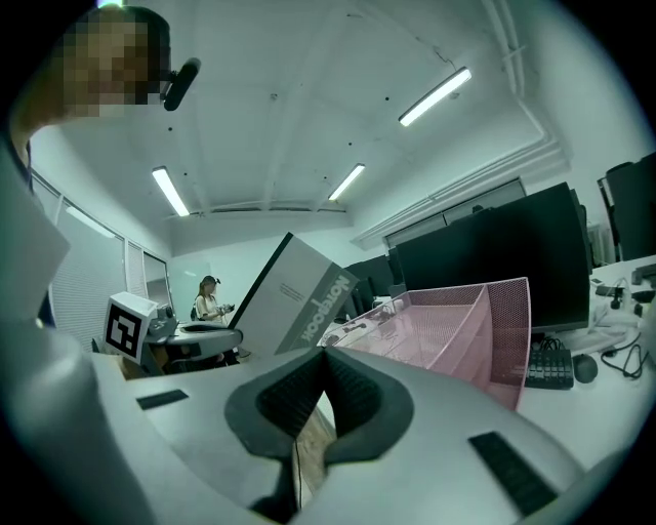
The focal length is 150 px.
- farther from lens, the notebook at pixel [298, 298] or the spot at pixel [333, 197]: the spot at pixel [333, 197]
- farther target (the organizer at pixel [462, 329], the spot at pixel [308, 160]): the spot at pixel [308, 160]
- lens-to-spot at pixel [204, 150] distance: 1.70m
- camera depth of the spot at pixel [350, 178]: 2.71m
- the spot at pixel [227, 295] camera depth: 2.84m
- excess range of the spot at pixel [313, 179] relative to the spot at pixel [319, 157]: 0.62m
